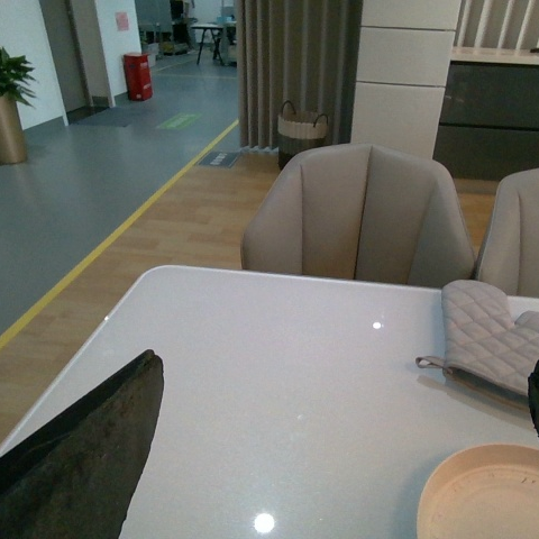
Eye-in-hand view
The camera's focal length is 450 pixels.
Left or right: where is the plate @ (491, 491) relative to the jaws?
right
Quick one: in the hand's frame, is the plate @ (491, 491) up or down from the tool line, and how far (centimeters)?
down: 33.6 cm
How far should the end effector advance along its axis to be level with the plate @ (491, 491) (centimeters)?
19.6 cm
